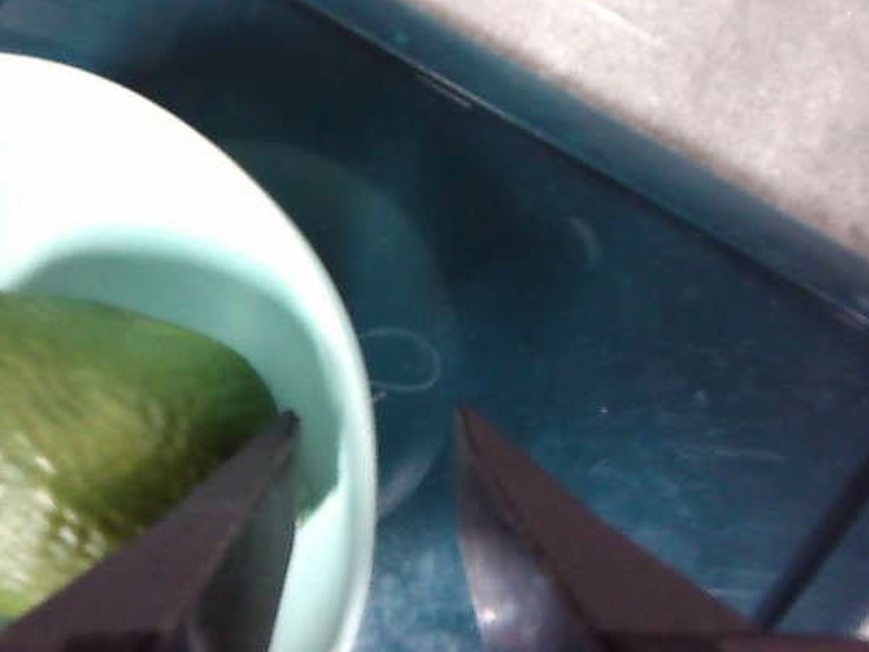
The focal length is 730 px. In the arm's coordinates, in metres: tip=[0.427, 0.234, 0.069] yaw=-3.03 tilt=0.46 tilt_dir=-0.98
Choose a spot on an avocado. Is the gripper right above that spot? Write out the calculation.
Avocado: pixel (18, 440)
Spot straight below the gripper: (379, 434)
Error right in the picture ≈ -0.050 m
Error up in the picture ≈ 0.001 m
Picture right, in the arm's axes = (cos(yaw), sin(yaw)) = (cos(-3.03), sin(-3.03)) = (-0.994, -0.111)
Picture up, in the arm's axes = (-sin(yaw), cos(yaw)) = (0.111, -0.994)
Move = error right * picture right + error up * picture up = -0.050 * (-0.994, -0.111) + 0.001 * (0.111, -0.994) = (0.050, 0.005) m
New position = tip + move = (0.427, 0.234) + (0.050, 0.005) = (0.477, 0.239) m
Length of the move = sqrt(0.050^2 + 0.005^2) = 0.050 m
Lined up (within 0.02 m)? 0.050 >= 0.02, so no
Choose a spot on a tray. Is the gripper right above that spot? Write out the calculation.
Tray: pixel (574, 309)
Spot straight below the gripper: (379, 434)
Error right in the picture ≈ 0.032 m
Error up in the picture ≈ 0.021 m
Picture right, in the arm's axes = (cos(yaw), sin(yaw)) = (cos(-3.03), sin(-3.03)) = (-0.994, -0.111)
Picture up, in the arm's axes = (-sin(yaw), cos(yaw)) = (0.111, -0.994)
Move = error right * picture right + error up * picture up = 0.032 * (-0.994, -0.111) + 0.021 * (0.111, -0.994) = (-0.029, -0.024) m
New position = tip + move = (0.427, 0.234) + (-0.029, -0.024) = (0.398, 0.210) m
Length of the move = sqrt((-0.029)^2 + (-0.024)^2) = 0.038 m
Lined up (within 0.02 m)? 0.038 >= 0.02, so no
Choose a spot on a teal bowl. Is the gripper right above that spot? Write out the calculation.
Teal bowl: pixel (84, 180)
Spot straight below the gripper: (379, 434)
Error right in the picture ≈ -0.054 m
Error up in the picture ≈ 0.043 m
Picture right, in the arm's axes = (cos(yaw), sin(yaw)) = (cos(-3.03), sin(-3.03)) = (-0.994, -0.111)
Picture up, in the arm's axes = (-sin(yaw), cos(yaw)) = (0.111, -0.994)
Move = error right * picture right + error up * picture up = -0.054 * (-0.994, -0.111) + 0.043 * (0.111, -0.994) = (0.058, -0.037) m
New position = tip + move = (0.427, 0.234) + (0.058, -0.037) = (0.485, 0.197) m
Length of the move = sqrt(0.058^2 + (-0.037)^2) = 0.069 m
Lined up (within 0.02 m)? 0.069 >= 0.02, so no
